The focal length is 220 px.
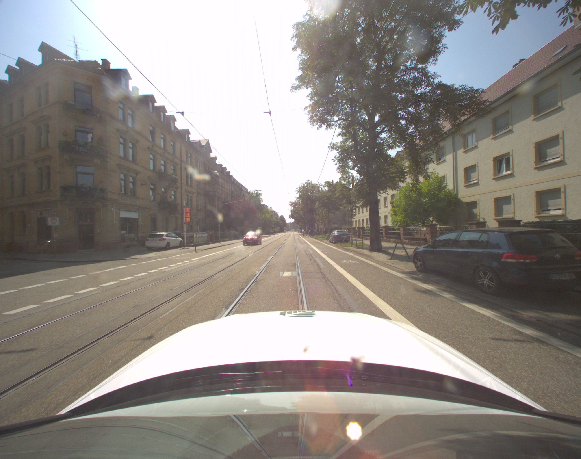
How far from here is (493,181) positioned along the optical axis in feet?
53.6

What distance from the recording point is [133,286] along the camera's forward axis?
611cm

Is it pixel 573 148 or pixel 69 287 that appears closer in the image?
pixel 69 287

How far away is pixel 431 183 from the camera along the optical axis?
19816 mm

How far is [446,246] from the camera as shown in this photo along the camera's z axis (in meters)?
6.25

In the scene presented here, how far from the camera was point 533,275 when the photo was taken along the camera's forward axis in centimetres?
429

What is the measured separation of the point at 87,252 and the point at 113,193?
222 inches

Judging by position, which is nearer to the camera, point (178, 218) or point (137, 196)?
point (137, 196)

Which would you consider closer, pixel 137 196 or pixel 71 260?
pixel 71 260

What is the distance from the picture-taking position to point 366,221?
4514 centimetres

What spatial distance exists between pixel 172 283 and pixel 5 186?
3054 centimetres

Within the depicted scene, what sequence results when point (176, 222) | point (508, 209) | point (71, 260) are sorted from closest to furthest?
point (71, 260) → point (508, 209) → point (176, 222)

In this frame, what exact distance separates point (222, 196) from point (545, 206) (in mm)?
51264

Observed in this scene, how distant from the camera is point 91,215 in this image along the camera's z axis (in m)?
19.4

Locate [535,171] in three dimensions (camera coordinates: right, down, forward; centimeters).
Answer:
(1500, -350, 1354)

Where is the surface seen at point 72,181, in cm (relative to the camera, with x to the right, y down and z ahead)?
(-1877, -392, 1839)

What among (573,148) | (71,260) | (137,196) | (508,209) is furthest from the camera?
(137,196)

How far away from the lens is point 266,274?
295 inches

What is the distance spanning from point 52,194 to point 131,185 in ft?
19.8

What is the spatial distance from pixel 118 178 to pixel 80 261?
10398 millimetres

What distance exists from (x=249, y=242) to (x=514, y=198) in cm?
2267

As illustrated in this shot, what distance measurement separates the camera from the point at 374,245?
1282 cm

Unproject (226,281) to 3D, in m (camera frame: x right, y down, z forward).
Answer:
(-2.07, 1.59, 6.61)
